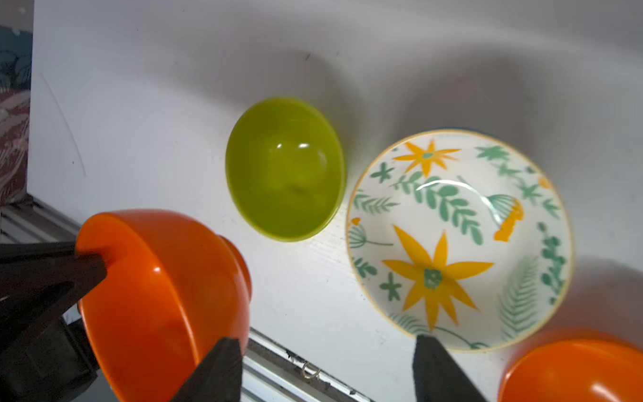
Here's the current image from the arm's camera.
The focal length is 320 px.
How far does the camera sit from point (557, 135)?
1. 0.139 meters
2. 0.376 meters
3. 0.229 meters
3.
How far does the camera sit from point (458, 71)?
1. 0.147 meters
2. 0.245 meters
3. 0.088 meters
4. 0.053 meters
2.
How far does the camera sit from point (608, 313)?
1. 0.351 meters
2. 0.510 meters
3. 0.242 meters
3.
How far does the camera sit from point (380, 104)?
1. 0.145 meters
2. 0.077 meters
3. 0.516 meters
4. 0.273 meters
4.
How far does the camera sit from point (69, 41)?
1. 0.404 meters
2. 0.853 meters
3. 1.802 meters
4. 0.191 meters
1.
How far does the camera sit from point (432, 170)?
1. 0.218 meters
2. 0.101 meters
1.
